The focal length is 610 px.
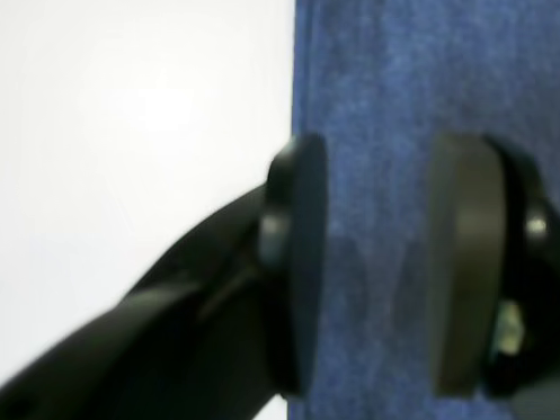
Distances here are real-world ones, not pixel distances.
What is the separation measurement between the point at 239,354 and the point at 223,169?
0.086 m

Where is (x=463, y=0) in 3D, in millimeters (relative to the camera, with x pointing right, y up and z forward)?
(51, 58, 163)

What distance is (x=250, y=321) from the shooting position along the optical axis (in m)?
0.094

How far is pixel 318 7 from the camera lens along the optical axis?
170 mm

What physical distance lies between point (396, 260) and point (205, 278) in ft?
0.278

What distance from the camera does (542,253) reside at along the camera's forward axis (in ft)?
0.271

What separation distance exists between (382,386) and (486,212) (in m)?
0.092

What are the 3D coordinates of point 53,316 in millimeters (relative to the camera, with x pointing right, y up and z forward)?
(-59, -29, 180)

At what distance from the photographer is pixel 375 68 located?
166 mm

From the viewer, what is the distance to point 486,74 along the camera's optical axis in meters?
0.161

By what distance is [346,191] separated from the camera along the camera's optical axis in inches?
6.48

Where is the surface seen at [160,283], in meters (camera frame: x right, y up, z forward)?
(-0.015, -0.010, 0.088)

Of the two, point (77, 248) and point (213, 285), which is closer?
point (213, 285)

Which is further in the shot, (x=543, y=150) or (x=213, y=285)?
(x=543, y=150)

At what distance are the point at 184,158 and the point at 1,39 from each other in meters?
0.061

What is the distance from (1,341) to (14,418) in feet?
0.419

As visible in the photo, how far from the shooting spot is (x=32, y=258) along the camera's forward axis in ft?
0.598

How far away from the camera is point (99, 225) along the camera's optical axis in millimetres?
179

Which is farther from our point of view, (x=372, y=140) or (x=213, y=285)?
(x=372, y=140)

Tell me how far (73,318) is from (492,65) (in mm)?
133

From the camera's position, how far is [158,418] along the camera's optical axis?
0.078 m
